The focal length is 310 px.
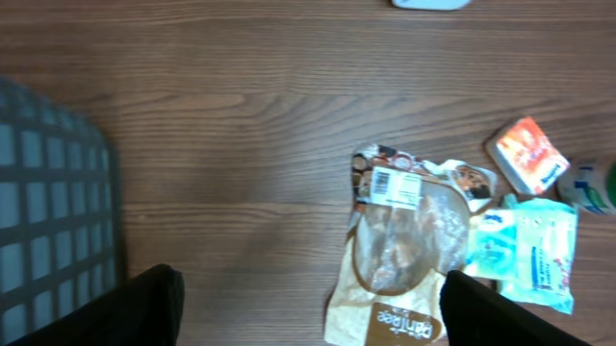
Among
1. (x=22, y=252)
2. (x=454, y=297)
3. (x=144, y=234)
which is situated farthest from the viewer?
(x=144, y=234)

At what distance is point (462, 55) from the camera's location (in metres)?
0.368

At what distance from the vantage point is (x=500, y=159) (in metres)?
0.347

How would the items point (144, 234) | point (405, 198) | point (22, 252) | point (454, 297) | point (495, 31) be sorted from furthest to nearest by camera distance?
point (495, 31), point (144, 234), point (405, 198), point (22, 252), point (454, 297)

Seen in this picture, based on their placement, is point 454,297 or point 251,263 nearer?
point 454,297

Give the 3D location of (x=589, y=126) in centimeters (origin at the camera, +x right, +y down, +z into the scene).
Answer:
(33.8, -5.8, 37.4)

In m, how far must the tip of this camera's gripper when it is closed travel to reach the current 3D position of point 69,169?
0.238

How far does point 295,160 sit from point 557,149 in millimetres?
315

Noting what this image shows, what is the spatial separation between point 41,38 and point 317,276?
407 mm

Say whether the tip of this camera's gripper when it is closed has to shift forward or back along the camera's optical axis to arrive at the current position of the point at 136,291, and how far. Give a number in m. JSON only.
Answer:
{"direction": "back", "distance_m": 0.020}

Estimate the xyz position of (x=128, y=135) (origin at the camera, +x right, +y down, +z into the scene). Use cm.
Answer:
(-20.3, -4.4, 34.7)

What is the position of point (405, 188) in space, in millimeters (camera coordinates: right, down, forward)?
(99, 15, 323)

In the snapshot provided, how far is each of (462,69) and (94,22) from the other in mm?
426

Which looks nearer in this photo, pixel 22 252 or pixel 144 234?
pixel 22 252

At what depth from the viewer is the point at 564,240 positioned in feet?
1.119

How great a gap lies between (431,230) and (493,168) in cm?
12.6

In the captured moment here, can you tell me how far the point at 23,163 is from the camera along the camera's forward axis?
19.4cm

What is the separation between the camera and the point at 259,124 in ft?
1.162

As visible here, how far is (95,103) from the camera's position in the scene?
346 mm

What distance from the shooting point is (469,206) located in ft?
1.049

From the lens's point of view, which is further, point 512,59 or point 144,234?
point 512,59

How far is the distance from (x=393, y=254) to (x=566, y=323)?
0.241 m

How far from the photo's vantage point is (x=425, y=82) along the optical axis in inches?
14.36

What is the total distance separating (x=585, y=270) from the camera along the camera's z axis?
0.369 metres

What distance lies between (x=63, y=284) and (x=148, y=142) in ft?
0.555

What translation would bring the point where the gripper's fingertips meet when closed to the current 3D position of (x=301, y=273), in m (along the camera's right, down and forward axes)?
(-0.008, 0.078, 0.257)

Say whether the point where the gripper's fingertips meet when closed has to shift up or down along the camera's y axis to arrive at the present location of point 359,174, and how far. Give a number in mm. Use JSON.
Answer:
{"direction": "up", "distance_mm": 33}
